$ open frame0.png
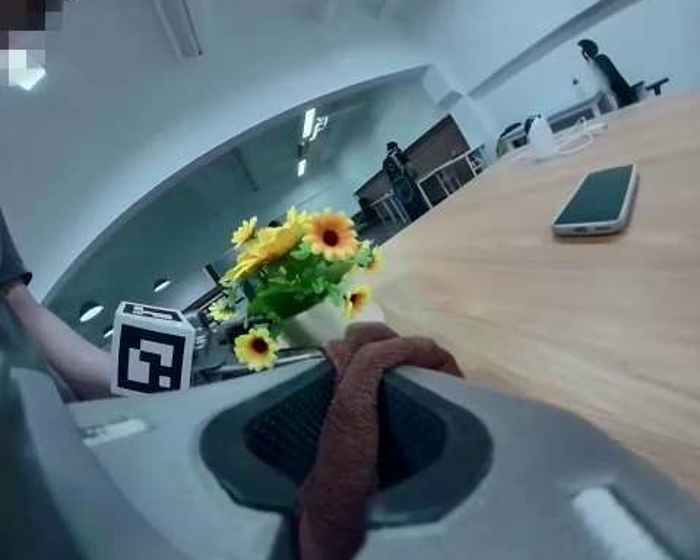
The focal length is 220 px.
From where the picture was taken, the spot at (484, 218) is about 36.5 centimetres away.
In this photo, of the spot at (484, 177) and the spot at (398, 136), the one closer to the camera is the spot at (484, 177).
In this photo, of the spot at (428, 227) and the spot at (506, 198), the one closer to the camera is the spot at (506, 198).
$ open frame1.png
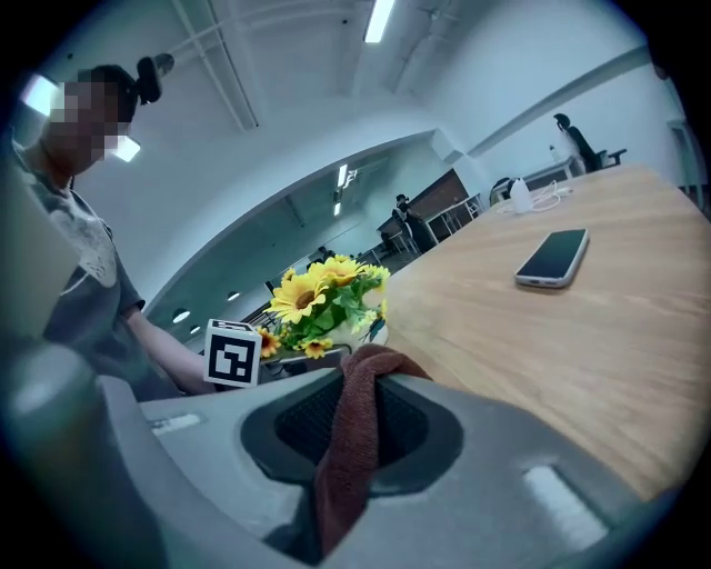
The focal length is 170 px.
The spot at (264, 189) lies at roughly 185.1 centimetres from the camera.
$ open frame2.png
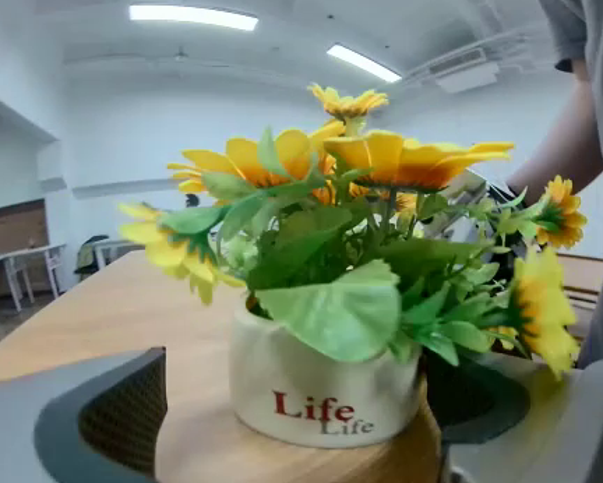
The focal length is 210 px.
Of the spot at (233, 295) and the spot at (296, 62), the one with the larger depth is the spot at (296, 62).
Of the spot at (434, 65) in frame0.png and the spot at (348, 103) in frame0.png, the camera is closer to the spot at (434, 65) in frame0.png.
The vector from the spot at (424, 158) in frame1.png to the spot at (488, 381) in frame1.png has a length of 444.2 centimetres.
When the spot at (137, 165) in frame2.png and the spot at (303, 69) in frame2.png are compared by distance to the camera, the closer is the spot at (137, 165) in frame2.png.
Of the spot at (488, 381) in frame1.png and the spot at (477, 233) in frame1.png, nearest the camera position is the spot at (488, 381) in frame1.png.
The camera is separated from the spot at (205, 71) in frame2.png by 254.8 centimetres.
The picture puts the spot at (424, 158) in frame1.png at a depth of 311.1 centimetres.
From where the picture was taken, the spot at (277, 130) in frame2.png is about 333.2 centimetres away.
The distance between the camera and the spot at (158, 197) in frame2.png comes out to 266.3 centimetres.
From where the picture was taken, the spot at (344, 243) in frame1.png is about 533.6 centimetres away.
